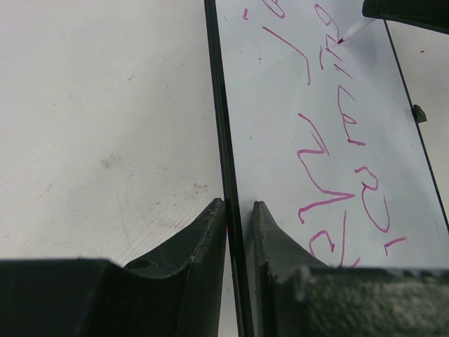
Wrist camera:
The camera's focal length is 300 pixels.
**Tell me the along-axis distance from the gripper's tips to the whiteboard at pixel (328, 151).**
Looks like 6.4cm.

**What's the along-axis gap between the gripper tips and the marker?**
The marker is 20.7cm ahead.

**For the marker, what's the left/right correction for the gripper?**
Looks like 9.9cm right.

